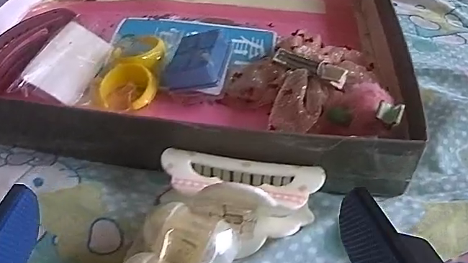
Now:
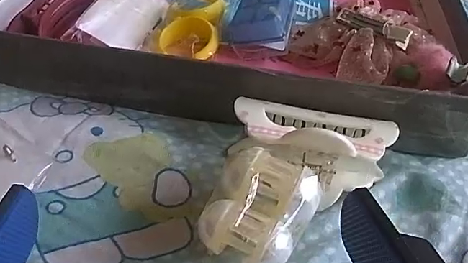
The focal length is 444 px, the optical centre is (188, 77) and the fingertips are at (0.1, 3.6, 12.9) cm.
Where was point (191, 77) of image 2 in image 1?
[124, 129]
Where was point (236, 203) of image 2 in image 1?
[154, 256]
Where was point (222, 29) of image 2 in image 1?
[159, 75]
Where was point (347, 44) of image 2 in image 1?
[281, 87]
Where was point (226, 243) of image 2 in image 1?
out of view
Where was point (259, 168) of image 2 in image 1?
[173, 224]
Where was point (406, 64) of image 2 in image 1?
[339, 105]
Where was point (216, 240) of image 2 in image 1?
out of view
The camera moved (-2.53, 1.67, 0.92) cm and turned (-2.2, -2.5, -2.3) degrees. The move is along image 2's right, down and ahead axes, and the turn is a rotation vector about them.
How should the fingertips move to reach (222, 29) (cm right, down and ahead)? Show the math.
Same point in image 1: (159, 75)
Lens distortion: small
Without the rotation = (159, 75) rotated by (2.2, 2.5, 2.3) degrees = (179, 57)
Parallax in x = 179 - 222 = -43 px
Pixels from centre = 179 - 188 = -9 px
Depth = (focal length · move right - pixels from centre · move ahead) / parallax = (444 · (-2.53) - (-9) · 0.92) / (-43) = (-1123.32 - (-8.28)) / (-43) = -1115.04 / (-43) = 25.9 cm
Right of the camera = (x - centre x) · depth / focal length = (222 - 188) · 25.9 / 444 = 2.0 cm
Down from the camera = (y - centre y) · depth / focal length = (29 - 77) · 25.9 / 444 = -2.8 cm
From the fingertips = (right, down, depth) - fingertips = (2.0, -2.8, 25.9) - (0.1, 3.6, 12.9) = (1.9, -6.4, 13.0) cm
Between the fingers? no
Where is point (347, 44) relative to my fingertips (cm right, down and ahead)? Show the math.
Same point in image 1: (281, 87)
Lens distortion: too large to triangulate
Depth by eye ≈ 23.8 cm
Right of the camera ≈ 8.9 cm
Down from the camera ≈ -1.8 cm
From the fingertips = (right, down, depth) - fingertips = (8.9, -1.8, 23.8) - (0.1, 3.6, 12.9) = (8.8, -5.4, 10.9) cm
Between the fingers? no
